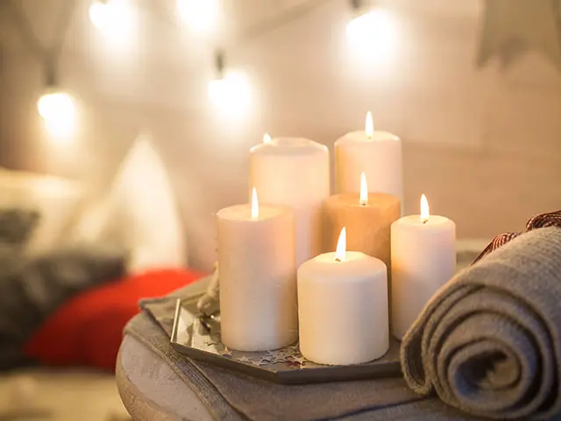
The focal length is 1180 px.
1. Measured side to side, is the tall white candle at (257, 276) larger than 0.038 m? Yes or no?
yes
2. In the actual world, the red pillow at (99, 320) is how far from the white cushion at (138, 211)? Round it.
0.3 m
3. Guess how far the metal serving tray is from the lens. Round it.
1.1 m
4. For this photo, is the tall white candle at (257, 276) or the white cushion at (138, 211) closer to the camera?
the tall white candle
